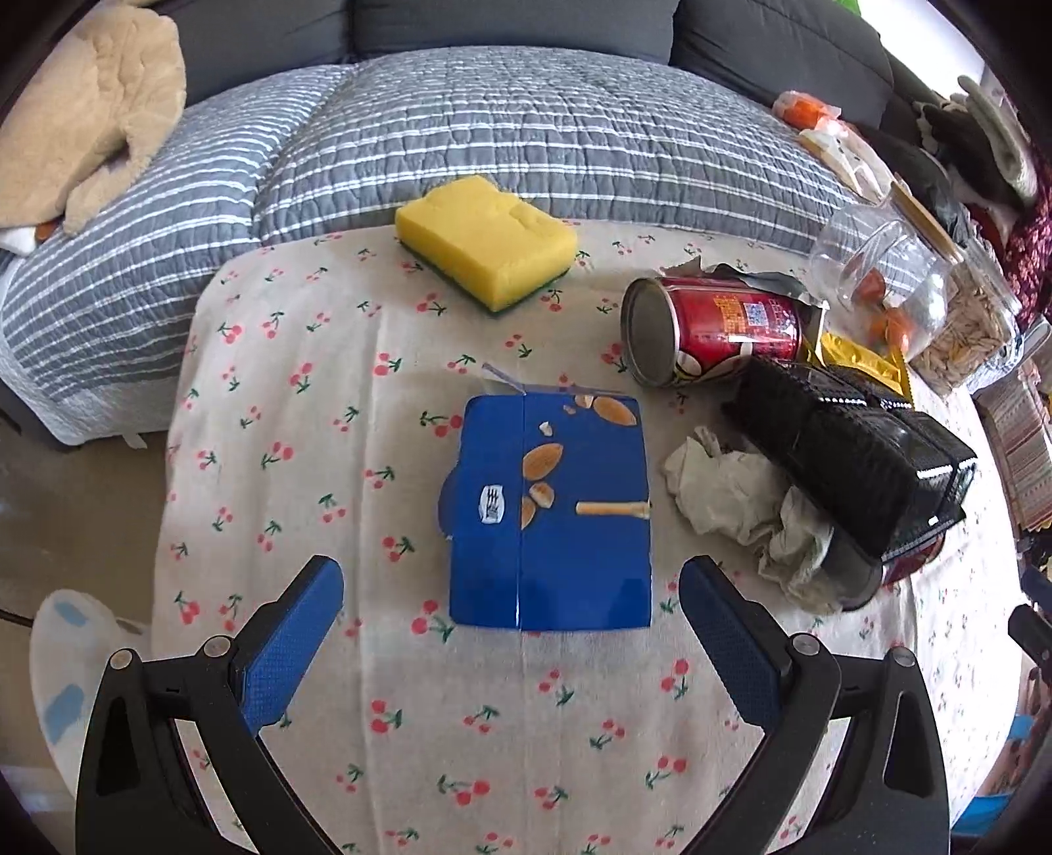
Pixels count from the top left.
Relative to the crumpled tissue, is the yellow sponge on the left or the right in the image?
left
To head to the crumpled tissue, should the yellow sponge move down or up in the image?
down
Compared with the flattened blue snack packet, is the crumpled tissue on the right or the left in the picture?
right
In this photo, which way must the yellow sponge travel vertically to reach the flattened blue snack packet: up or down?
down
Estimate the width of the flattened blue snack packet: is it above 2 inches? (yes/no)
yes
